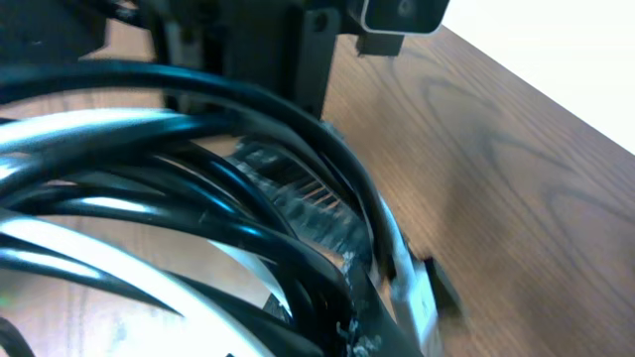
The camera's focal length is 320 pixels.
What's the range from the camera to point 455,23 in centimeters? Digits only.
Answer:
47.5
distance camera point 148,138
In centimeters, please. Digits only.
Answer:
8.0
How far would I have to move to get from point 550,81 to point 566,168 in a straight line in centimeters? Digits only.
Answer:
11.4
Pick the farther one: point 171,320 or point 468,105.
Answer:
point 468,105
